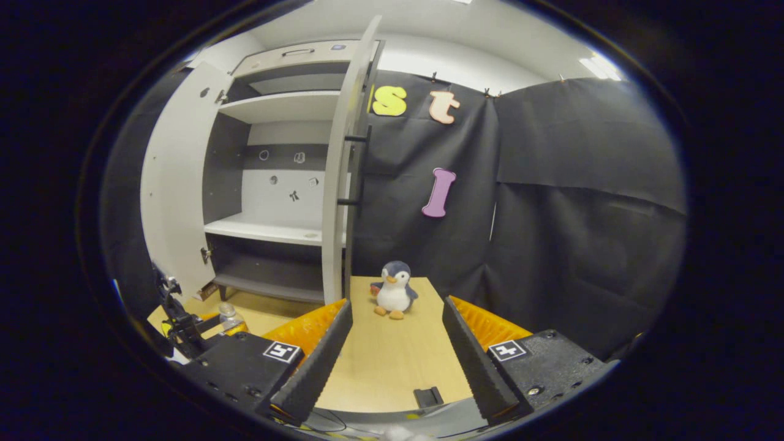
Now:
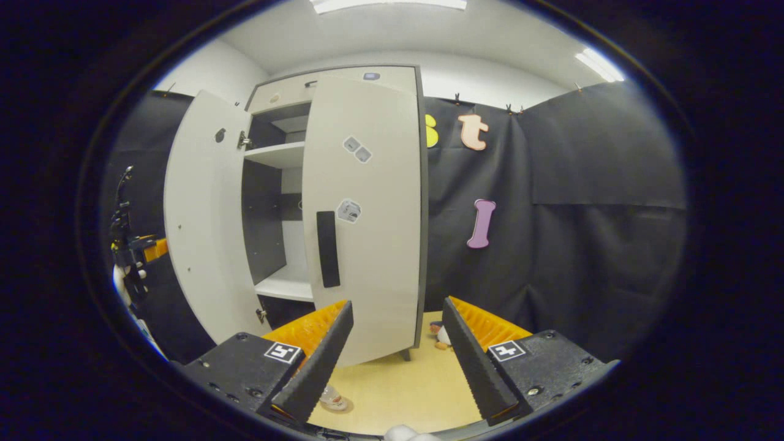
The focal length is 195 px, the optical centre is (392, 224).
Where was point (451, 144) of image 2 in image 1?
[419, 116]
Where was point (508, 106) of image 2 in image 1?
[486, 90]
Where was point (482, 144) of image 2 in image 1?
[450, 119]
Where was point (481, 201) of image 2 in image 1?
[440, 170]
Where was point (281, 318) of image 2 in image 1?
[226, 261]
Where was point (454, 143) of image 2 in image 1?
[422, 114]
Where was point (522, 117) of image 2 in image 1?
[498, 100]
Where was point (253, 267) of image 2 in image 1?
[206, 208]
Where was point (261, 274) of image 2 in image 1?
[213, 216]
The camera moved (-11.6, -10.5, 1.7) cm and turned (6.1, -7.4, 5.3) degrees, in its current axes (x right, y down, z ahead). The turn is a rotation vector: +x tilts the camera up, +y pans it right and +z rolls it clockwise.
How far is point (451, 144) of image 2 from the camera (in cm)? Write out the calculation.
Same point in image 1: (419, 116)
Lens distortion: too large to triangulate
Depth by eye: about 93.7 cm
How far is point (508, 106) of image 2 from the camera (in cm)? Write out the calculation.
Same point in image 1: (486, 90)
Lens distortion: too large to triangulate
Depth by eye: about 93.1 cm
